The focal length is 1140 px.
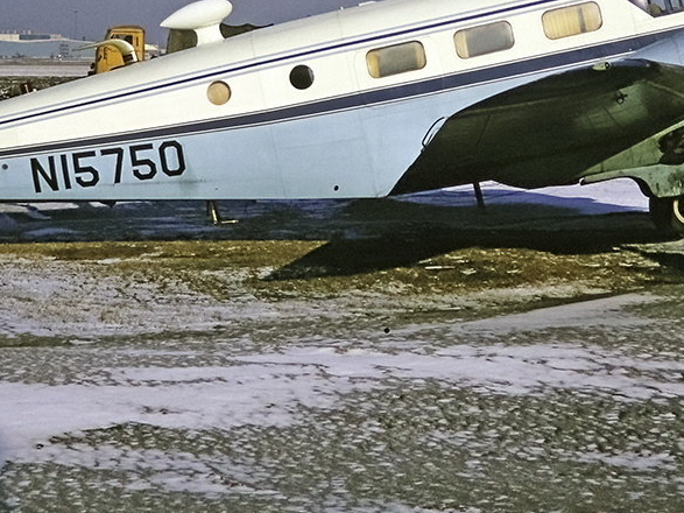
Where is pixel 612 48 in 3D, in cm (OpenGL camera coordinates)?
(253, 194, -1049)

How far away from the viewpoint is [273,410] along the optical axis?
652 cm

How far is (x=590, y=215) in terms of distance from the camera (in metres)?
14.5

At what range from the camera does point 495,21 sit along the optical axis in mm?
10489

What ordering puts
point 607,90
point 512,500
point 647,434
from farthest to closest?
point 607,90, point 647,434, point 512,500

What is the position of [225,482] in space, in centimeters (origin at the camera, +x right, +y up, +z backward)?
(-54, -104, -540)

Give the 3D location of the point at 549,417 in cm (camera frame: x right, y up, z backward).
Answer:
(114, -88, -635)

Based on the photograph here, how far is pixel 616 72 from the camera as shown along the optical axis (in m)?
9.42

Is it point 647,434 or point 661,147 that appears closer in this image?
point 647,434

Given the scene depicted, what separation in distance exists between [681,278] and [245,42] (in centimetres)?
465

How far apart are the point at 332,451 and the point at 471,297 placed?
13.9ft

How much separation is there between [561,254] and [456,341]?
154 inches

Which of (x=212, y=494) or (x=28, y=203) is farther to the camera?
(x=28, y=203)

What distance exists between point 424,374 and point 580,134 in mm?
3962

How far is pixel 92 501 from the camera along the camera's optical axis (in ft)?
16.8

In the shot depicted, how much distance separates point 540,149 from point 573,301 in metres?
1.70

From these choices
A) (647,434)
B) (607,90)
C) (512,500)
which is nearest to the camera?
(512,500)

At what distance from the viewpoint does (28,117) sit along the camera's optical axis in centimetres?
1113

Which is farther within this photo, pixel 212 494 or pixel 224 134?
pixel 224 134

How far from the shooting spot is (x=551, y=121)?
9.98m

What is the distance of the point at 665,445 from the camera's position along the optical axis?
5.89m

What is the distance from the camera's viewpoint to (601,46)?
1049cm

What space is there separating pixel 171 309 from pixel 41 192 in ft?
7.97
